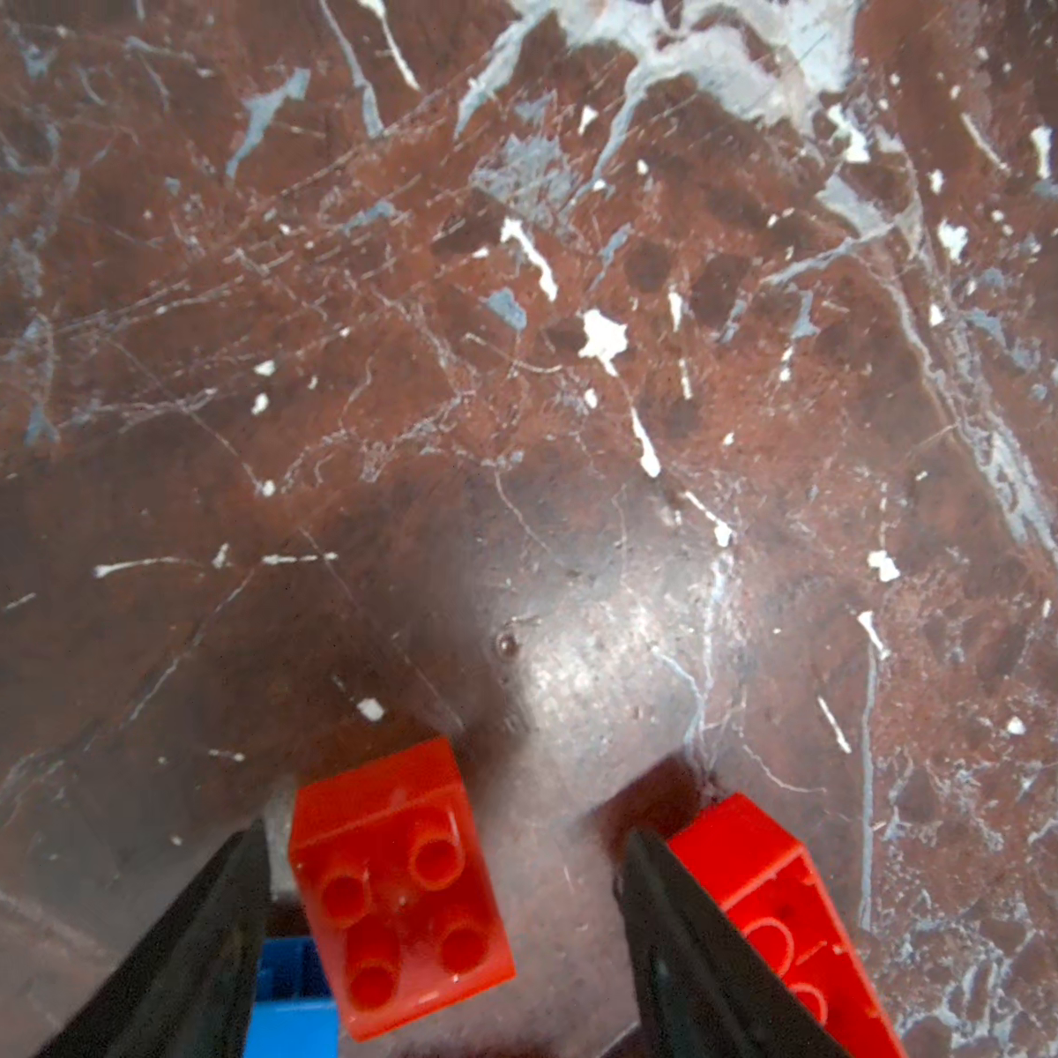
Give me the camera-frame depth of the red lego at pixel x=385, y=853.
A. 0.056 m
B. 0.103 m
B
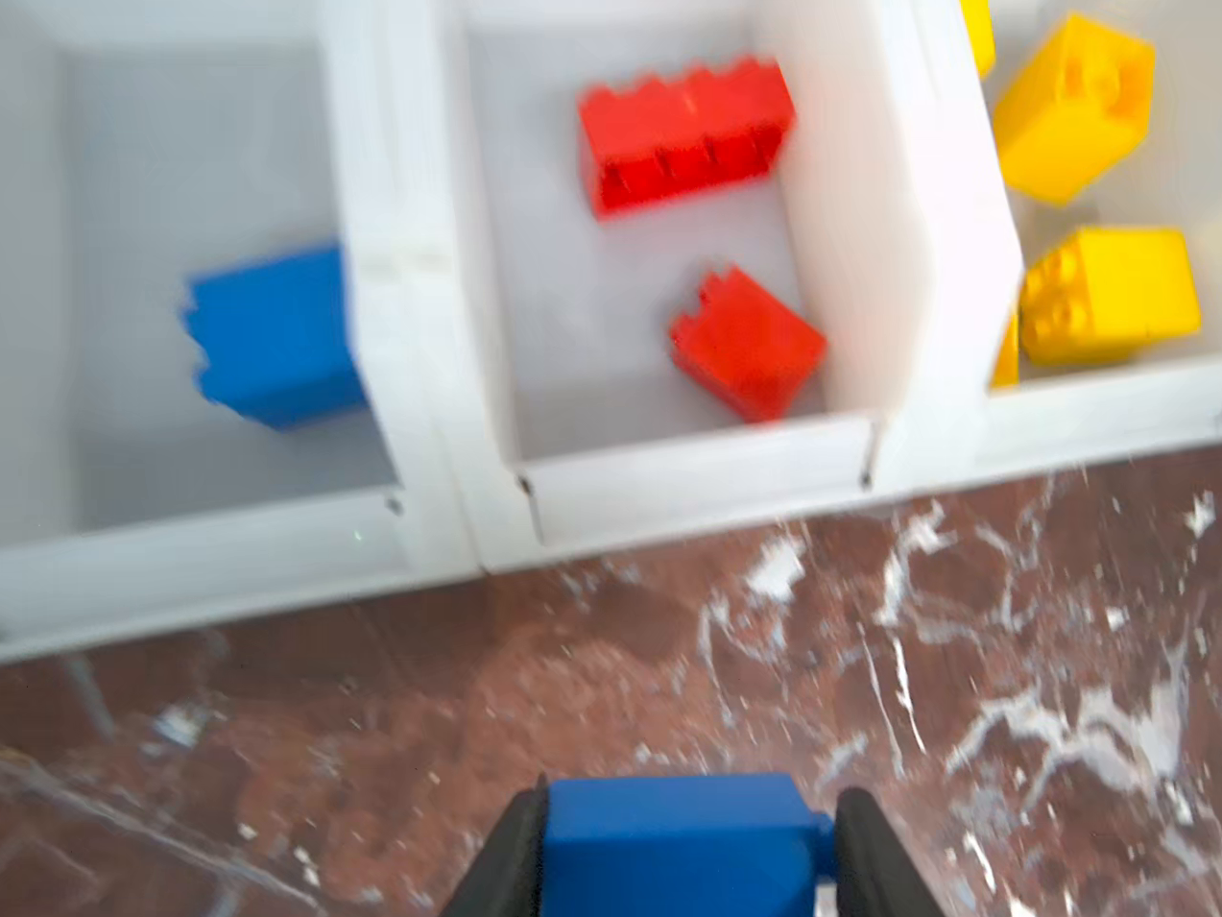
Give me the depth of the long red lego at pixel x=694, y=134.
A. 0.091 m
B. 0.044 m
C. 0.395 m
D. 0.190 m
D
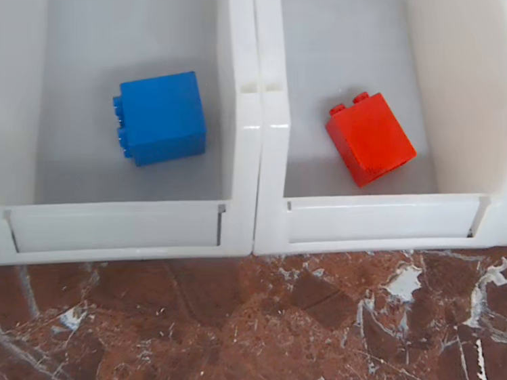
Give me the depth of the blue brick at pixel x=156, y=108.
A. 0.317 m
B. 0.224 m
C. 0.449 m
B
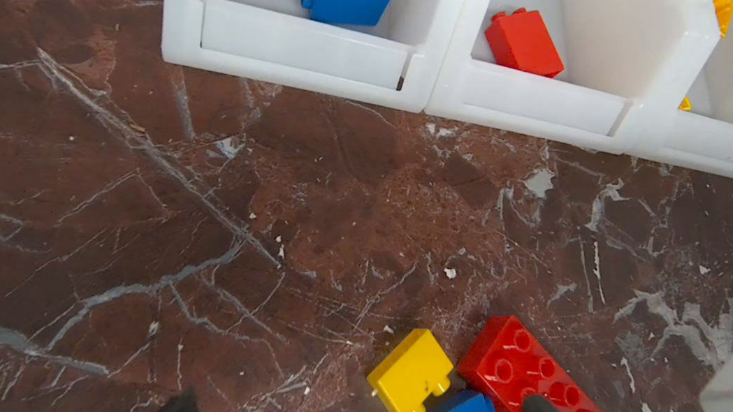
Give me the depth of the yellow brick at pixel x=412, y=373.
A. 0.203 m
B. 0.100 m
A
